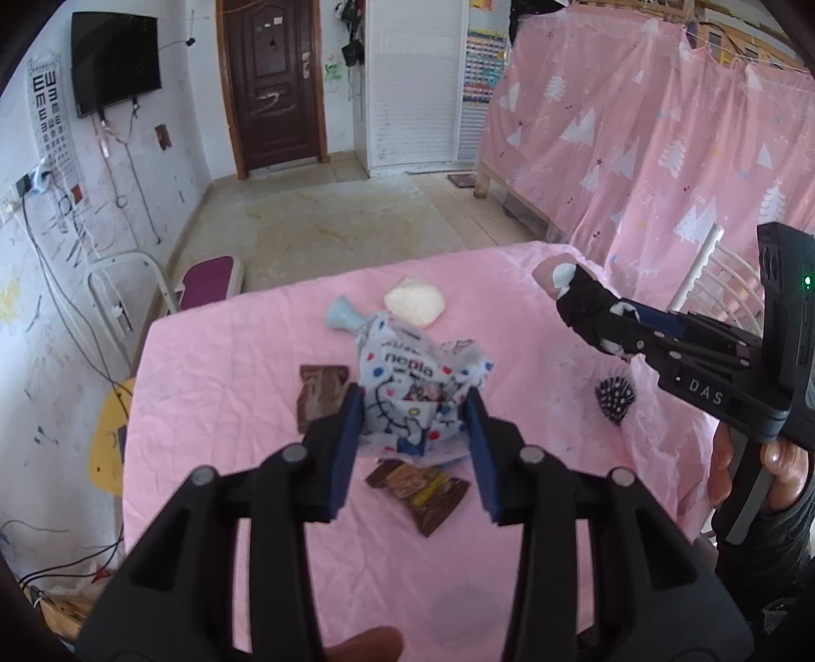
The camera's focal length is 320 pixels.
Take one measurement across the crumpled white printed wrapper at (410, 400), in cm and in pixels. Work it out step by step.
True size ≈ 4.9 cm
Edge pixels: (395, 457), (429, 336)
Apparent size = √((429 - 395)² + (457 - 336)²) = 126 px
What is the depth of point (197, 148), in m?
1.921
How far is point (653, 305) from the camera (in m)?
1.014
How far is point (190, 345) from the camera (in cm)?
27.1
